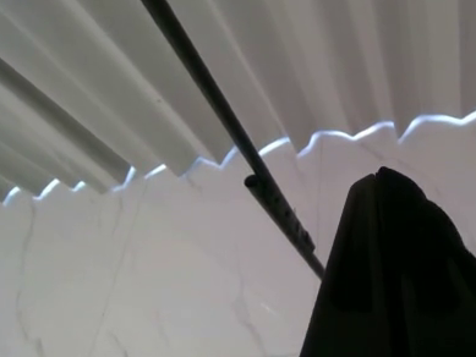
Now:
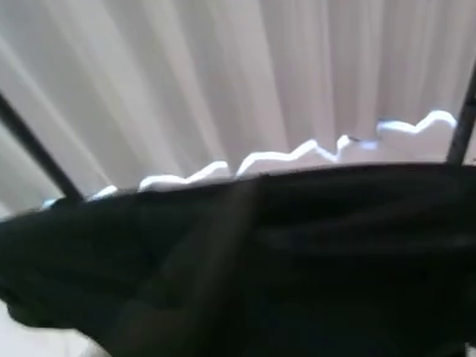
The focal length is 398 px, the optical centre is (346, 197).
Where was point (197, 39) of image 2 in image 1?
out of view
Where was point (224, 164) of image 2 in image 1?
[391, 124]
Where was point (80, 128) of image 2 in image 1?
[265, 82]
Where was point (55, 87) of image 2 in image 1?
[248, 43]
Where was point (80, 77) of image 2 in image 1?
[269, 34]
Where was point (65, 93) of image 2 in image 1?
[256, 49]
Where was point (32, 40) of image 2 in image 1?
out of view
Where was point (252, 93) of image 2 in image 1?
[432, 53]
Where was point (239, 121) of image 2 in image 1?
[413, 82]
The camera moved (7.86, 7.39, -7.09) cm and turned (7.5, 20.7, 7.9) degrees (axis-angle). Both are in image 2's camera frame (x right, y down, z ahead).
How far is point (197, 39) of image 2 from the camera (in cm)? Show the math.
In image 1: out of view, so can't triangulate
Estimated depth: about 117.5 cm
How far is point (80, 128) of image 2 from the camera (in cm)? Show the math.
In image 1: (265, 82)
Lens distortion: too large to triangulate
Estimated depth: about 126.8 cm
